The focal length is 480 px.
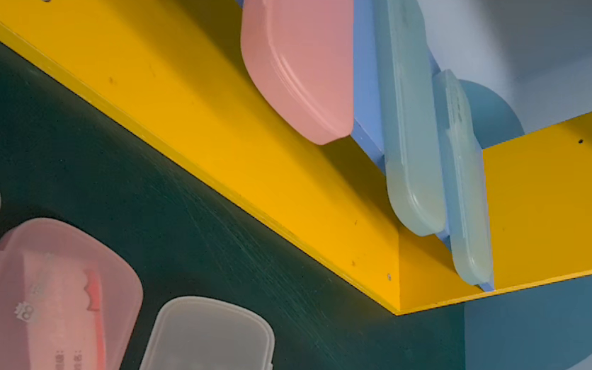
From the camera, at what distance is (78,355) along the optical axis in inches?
11.04

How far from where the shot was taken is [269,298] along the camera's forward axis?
1.422 ft

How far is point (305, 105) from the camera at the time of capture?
0.26 m

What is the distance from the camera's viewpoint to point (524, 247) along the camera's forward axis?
1.765 ft

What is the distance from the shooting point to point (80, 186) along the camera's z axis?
1.107ft

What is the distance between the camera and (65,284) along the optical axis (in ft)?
0.95

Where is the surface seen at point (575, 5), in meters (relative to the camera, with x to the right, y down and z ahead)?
(0.338, -0.203, 0.575)

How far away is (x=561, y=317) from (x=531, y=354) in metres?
0.09

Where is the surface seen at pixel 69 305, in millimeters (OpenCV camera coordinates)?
(-120, 65, 287)

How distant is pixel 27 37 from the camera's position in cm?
33.2

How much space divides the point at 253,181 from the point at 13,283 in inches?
8.33

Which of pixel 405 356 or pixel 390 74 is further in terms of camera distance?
pixel 405 356

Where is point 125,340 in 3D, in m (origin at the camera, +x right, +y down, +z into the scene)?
(-0.100, 0.089, 0.303)

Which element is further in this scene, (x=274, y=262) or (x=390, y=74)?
(x=274, y=262)

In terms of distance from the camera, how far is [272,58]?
24.9 cm

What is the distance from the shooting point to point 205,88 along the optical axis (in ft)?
1.43

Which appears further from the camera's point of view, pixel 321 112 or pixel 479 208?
pixel 479 208

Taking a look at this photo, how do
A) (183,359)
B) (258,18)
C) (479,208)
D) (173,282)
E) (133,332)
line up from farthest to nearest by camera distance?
(479,208)
(173,282)
(133,332)
(183,359)
(258,18)

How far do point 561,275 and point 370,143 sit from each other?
30.8 centimetres

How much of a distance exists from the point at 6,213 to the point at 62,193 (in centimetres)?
3.4

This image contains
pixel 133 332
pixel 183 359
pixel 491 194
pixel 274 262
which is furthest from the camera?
pixel 491 194

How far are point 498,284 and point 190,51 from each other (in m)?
0.40

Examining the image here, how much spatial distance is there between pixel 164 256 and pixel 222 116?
0.424ft
